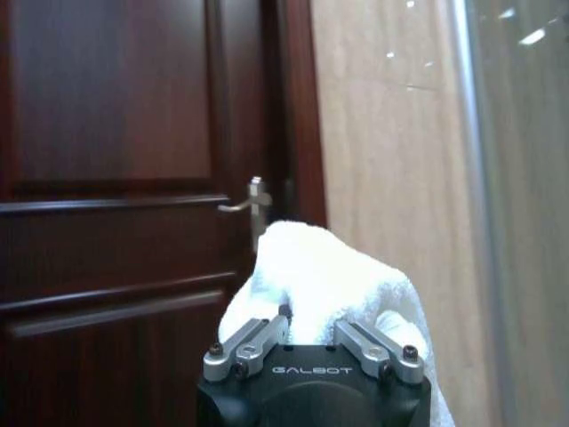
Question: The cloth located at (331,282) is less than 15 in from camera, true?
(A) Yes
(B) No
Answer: A

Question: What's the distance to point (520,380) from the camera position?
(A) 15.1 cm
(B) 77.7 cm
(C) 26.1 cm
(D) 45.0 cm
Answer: B

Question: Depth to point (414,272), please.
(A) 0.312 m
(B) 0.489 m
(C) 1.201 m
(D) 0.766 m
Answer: D

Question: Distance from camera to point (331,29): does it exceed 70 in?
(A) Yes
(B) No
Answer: B

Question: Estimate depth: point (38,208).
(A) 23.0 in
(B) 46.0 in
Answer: A

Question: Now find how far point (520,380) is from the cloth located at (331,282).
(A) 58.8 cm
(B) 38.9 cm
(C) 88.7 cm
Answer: C

